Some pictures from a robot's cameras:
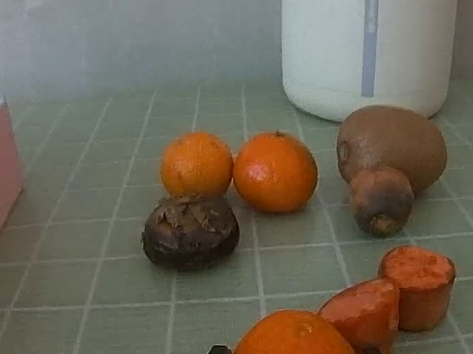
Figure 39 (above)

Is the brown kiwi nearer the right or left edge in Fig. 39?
Right.
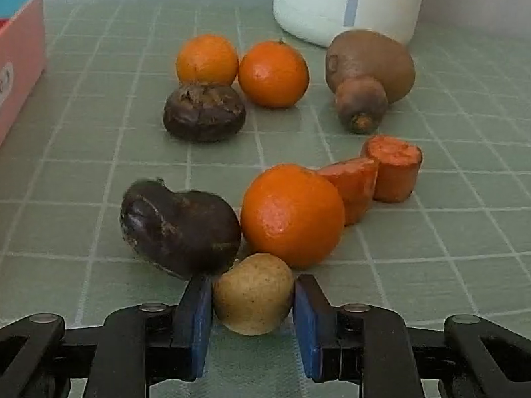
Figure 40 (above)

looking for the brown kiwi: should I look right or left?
Right.
